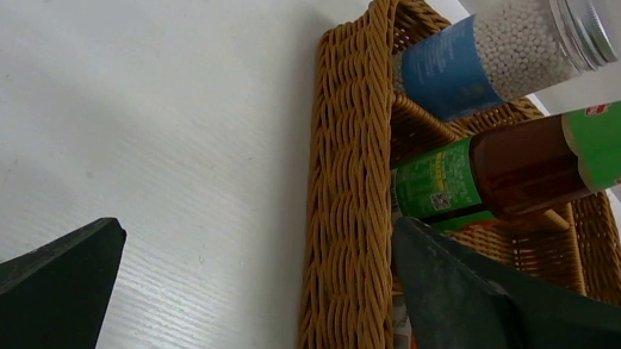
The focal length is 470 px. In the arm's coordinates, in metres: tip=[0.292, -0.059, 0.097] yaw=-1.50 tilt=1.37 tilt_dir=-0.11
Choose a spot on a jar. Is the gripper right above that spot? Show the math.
Jar: pixel (547, 33)
Where the gripper would land: (136, 273)
Gap right in the picture: about 0.148 m
Gap up in the picture: about 0.123 m
Picture right, in the arm's axes = (cos(yaw), sin(yaw)) = (cos(-1.50), sin(-1.50)) = (0.071, -0.997)
Picture up, in the arm's axes = (-sin(yaw), cos(yaw)) = (0.997, 0.071)
Move = gap right * picture right + gap up * picture up = 0.148 * (0.071, -0.997) + 0.123 * (0.997, 0.071) = (0.133, -0.139) m
Goal = tip + move = (0.292, -0.059) + (0.133, -0.139) = (0.425, -0.198) m
Length of the move = sqrt(0.133^2 + (-0.139)^2) = 0.192 m
Lined up (within 0.02 m)? 0.192 >= 0.02, so no
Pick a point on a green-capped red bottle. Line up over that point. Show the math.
Green-capped red bottle: pixel (505, 173)
Where the gripper would land: (136, 273)
Gap right in the picture: about 0.141 m
Gap up in the picture: about 0.051 m
Picture right, in the arm's axes = (cos(yaw), sin(yaw)) = (cos(-1.50), sin(-1.50)) = (0.071, -0.997)
Picture up, in the arm's axes = (-sin(yaw), cos(yaw)) = (0.997, 0.071)
Move = gap right * picture right + gap up * picture up = 0.141 * (0.071, -0.997) + 0.051 * (0.997, 0.071) = (0.061, -0.137) m
Goal = tip + move = (0.292, -0.059) + (0.061, -0.137) = (0.353, -0.196) m
Length of the move = sqrt(0.061^2 + (-0.137)^2) = 0.150 m
Lined up already (within 0.02 m)? 0.150 >= 0.02, so no
